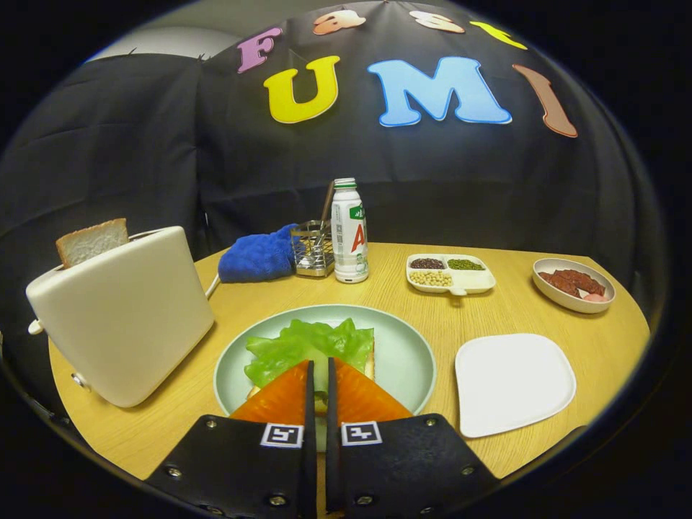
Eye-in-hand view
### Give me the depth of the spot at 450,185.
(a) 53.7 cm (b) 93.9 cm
(a) 53.7 cm

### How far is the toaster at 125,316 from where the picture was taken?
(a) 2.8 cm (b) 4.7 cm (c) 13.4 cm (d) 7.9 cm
(c) 13.4 cm

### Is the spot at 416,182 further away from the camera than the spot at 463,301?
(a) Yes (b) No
(a) Yes

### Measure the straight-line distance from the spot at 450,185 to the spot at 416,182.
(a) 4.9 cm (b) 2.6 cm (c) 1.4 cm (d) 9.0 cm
(d) 9.0 cm

